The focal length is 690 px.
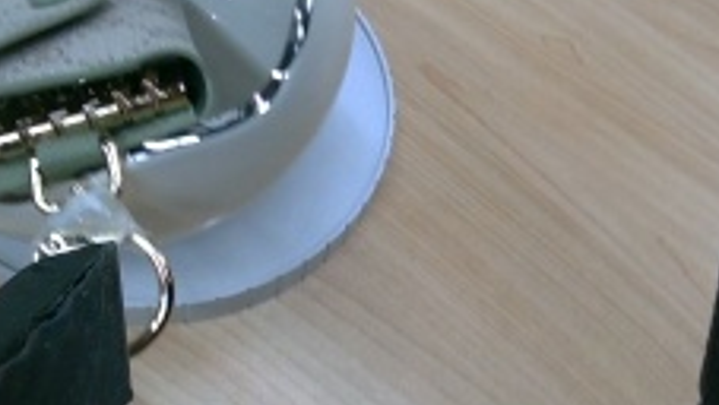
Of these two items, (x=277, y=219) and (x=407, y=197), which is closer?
(x=277, y=219)

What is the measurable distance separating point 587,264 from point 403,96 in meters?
0.10

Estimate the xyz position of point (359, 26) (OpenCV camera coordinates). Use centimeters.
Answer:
(0.0, -7.1, 28.2)

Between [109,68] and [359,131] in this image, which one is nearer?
[109,68]

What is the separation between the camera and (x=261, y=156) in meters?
0.16

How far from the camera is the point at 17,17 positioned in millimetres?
157

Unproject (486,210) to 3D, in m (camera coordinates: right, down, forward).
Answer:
(0.047, 0.003, 0.258)

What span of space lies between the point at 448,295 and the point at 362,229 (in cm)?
3.8

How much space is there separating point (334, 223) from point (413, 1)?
12.5cm

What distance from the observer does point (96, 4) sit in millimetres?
163

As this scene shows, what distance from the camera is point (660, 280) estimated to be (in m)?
0.26

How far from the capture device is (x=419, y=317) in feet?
0.76

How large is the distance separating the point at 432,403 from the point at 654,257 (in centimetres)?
10.8

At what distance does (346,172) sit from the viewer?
23.9 centimetres

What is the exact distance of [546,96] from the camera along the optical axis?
29.1 centimetres

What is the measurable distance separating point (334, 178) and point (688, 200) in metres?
0.15

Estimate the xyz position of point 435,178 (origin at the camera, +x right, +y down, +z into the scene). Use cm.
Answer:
(2.8, -0.9, 26.0)

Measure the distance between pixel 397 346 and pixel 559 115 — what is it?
0.411 feet

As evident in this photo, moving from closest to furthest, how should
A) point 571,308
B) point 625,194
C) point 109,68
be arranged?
point 109,68 < point 571,308 < point 625,194

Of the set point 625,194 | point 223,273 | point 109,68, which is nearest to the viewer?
point 109,68

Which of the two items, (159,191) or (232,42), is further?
(232,42)

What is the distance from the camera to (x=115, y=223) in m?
0.14

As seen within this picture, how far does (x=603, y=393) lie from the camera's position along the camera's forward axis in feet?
0.76
